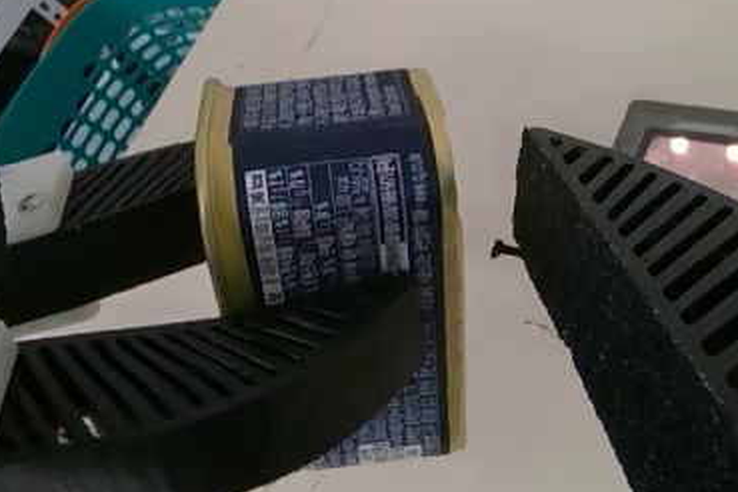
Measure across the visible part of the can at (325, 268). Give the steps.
Physical size: about 5.0 cm
Edge pixels: (213, 279), (460, 256)
Apparent size = sqrt((460 - 213)^2 + (279 - 256)^2) = 248 px
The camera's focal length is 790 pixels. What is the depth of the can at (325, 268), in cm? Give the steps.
Depth = focal length * physical size / apparent size = 790 * 5.0 / 248 = 15.9 cm
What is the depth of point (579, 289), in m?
0.103
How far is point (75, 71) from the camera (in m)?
0.873
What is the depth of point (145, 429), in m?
0.135
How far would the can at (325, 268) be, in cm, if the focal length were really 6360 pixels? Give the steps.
Depth = focal length * physical size / apparent size = 6360 * 5.0 / 248 = 128.2 cm
